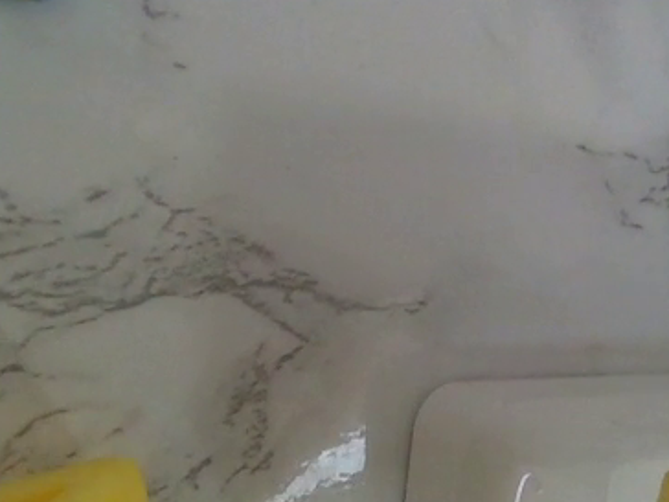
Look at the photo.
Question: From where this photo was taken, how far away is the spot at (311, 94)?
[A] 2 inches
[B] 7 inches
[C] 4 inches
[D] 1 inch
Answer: C

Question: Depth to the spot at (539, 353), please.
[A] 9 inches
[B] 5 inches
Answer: B

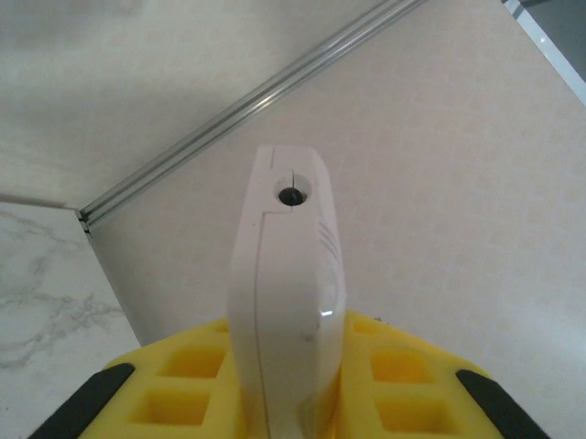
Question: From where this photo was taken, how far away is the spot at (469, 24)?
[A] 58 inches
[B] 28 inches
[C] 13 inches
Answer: B

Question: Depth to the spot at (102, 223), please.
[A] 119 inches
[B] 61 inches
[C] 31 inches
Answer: C

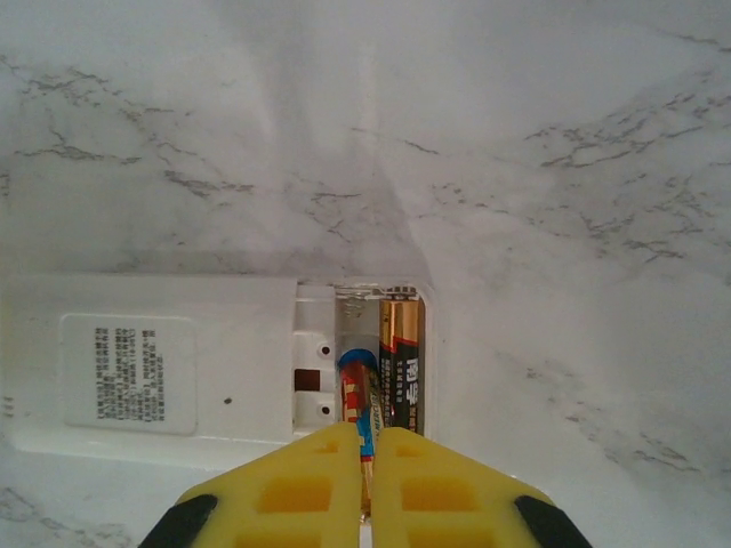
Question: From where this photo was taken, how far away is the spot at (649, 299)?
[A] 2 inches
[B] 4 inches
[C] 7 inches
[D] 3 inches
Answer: B

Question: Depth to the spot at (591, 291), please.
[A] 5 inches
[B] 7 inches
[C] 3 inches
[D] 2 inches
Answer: A

